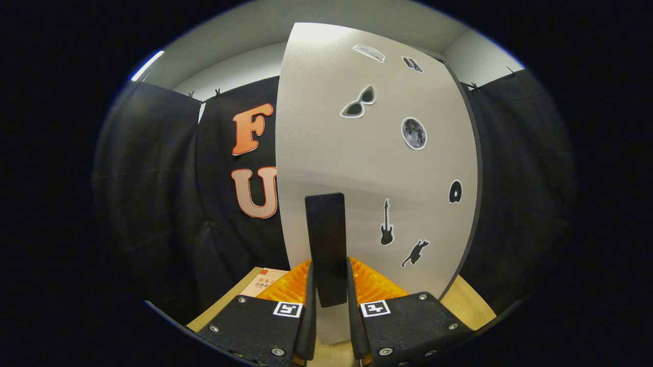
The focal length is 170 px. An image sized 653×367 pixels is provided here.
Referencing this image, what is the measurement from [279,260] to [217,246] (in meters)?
0.41

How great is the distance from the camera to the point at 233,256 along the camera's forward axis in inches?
31.91

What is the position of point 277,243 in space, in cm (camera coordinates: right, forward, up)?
(-28.1, 80.2, -31.9)

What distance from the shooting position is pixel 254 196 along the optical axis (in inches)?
30.79

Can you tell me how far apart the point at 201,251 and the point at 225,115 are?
945mm

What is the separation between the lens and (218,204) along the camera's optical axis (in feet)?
2.61

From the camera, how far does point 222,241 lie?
2.615 ft

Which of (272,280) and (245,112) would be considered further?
(245,112)

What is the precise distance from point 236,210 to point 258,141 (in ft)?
1.42

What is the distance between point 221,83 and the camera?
0.75 m

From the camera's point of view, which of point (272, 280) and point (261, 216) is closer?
point (272, 280)

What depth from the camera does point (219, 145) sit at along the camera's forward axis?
2.519 ft

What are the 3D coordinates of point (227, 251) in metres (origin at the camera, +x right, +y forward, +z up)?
(-0.628, 0.805, -0.426)

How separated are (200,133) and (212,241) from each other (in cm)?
78.3

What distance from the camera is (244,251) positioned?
816 mm

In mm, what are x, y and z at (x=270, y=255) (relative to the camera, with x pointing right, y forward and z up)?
(-339, 814, -411)

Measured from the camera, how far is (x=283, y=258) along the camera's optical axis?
2.653 ft

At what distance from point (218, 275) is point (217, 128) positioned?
104.2cm

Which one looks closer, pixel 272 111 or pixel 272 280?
pixel 272 280

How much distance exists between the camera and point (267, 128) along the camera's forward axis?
0.74 metres

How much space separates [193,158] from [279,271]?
899 mm
